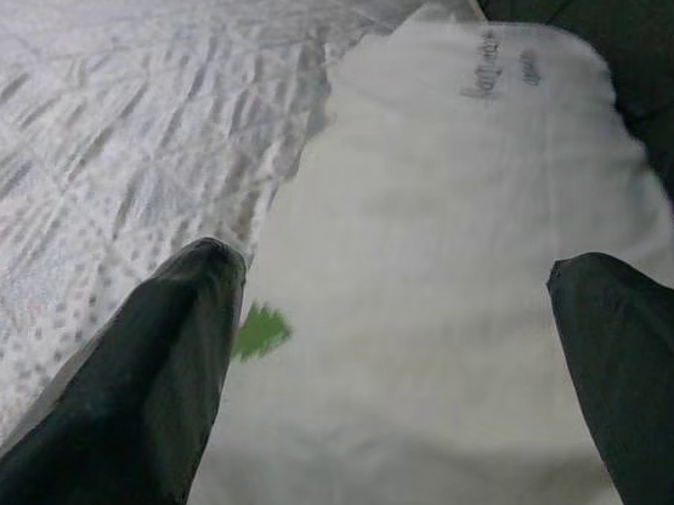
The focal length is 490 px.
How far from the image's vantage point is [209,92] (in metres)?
0.70

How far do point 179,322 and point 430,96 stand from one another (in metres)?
0.38

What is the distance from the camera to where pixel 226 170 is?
578 millimetres

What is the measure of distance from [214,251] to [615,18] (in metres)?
0.63

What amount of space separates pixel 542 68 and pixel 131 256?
0.42 meters

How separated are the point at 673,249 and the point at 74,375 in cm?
35.2

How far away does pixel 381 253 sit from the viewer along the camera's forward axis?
0.30 m

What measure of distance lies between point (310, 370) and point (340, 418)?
0.03m

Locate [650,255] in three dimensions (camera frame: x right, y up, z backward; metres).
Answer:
(0.193, -0.002, -0.296)

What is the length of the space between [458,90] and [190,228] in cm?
29.0

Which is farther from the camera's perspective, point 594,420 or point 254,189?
point 254,189

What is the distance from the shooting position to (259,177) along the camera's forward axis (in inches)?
22.69

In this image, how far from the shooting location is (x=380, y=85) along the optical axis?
0.45 meters

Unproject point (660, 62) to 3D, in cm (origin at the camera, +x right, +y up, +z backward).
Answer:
(31.7, 18.7, -46.9)

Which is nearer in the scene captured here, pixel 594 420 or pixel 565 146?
pixel 594 420

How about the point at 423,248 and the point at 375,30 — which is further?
the point at 375,30

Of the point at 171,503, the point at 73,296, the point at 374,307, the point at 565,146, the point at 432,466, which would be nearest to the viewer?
the point at 171,503

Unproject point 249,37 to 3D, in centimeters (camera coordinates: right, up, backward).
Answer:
(-14.9, 36.7, -84.1)

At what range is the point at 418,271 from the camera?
288mm

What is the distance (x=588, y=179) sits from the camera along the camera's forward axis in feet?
1.10

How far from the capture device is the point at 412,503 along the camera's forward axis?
247 millimetres

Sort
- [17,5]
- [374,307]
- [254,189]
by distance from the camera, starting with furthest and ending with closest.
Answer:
[17,5] → [254,189] → [374,307]

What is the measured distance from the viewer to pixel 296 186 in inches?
15.68
